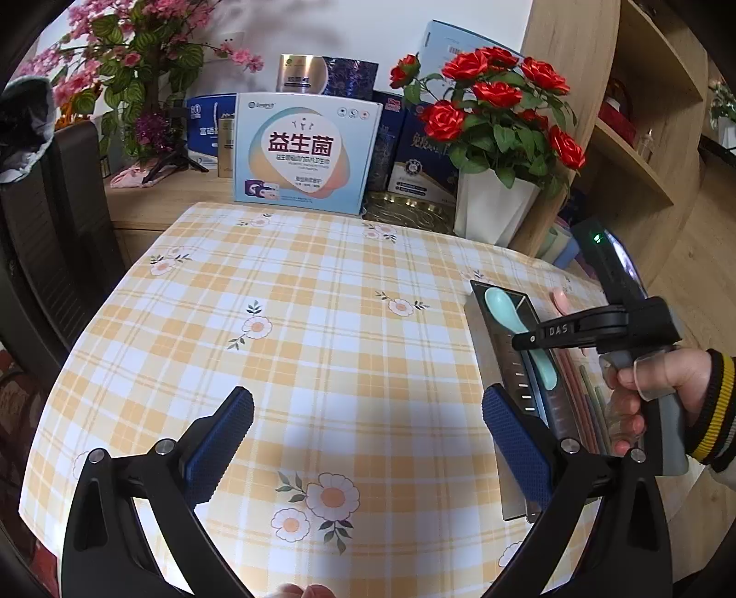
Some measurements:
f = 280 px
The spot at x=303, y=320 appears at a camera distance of 29.5 cm.
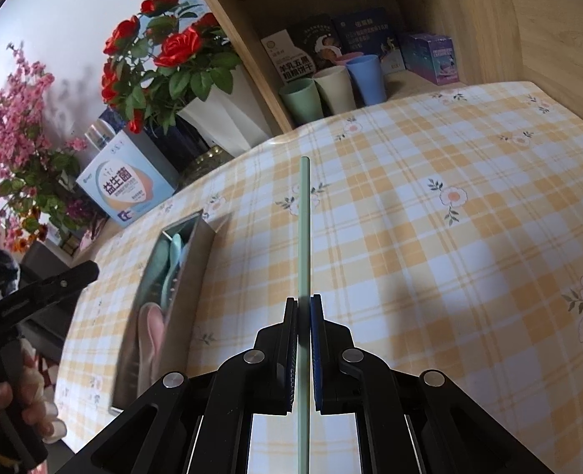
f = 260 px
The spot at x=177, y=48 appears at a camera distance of 26.7 cm.
